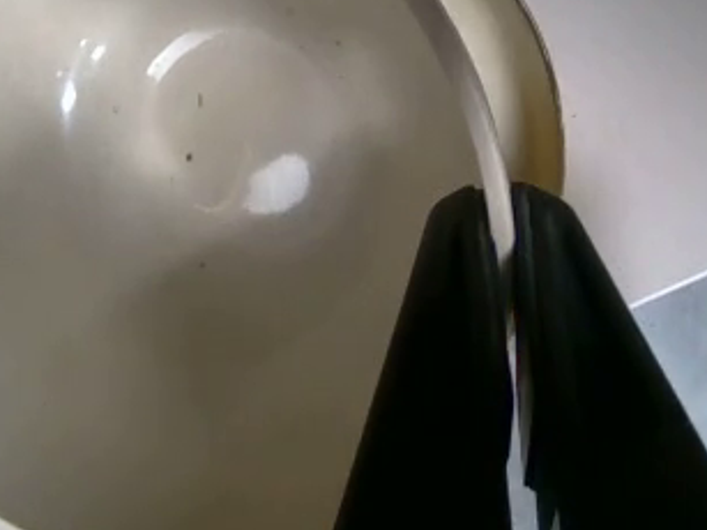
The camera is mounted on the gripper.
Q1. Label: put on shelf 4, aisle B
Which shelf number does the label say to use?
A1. The label says to use shelf 4.

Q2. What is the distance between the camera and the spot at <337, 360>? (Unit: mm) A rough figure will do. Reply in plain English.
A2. The photo places the spot at <337, 360> at a depth of 190 mm.

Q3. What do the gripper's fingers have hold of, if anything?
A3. The gripper is pinching the rim of a large, pale, glossy bowl.

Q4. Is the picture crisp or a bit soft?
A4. A bit soft and grainy.

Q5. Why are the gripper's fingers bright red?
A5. They aren't red; they're black.

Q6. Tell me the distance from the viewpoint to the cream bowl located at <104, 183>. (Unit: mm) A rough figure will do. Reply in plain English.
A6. From where the picture was taken, the cream bowl located at <104, 183> is about 209 mm away.

